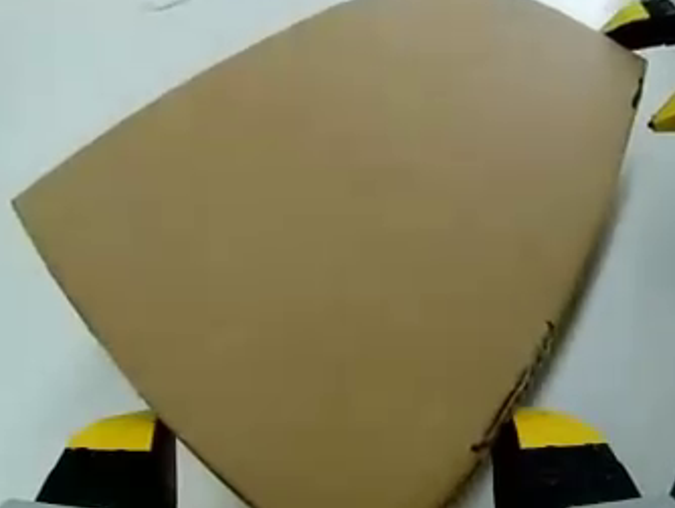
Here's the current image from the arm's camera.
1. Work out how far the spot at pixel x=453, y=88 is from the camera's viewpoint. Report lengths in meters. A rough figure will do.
~0.15 m
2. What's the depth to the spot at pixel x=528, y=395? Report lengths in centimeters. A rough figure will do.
~18 cm
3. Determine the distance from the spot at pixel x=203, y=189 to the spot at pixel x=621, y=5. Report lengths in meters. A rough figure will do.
~0.74 m
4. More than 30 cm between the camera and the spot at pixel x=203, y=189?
No
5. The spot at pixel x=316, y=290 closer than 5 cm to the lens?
No
